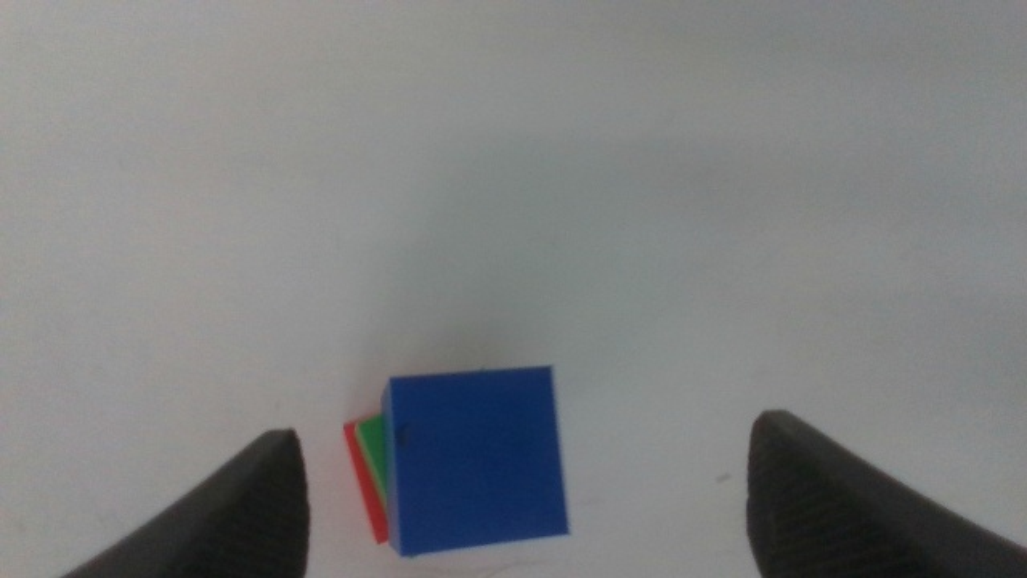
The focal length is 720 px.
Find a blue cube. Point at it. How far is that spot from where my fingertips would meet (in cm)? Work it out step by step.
Where the fingertips would meet: pixel (544, 467), depth ~ 11.9 cm
Blue cube: pixel (478, 458), depth ~ 21.9 cm
Ahead = object depth - fingertip depth = 21.9 - 11.9 = 10.0 cm
Right of the fingertips ~ -1.7 cm
Down from the fingertips ~ 2.1 cm
Total distance = sqrt(ahead**2 + right**2 + down**2) = sqrt(10.0**2 + (-1.7)**2 + 2.1**2) = 10.4 cm
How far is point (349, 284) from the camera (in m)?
0.375
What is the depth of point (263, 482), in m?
0.098
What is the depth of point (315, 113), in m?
0.398
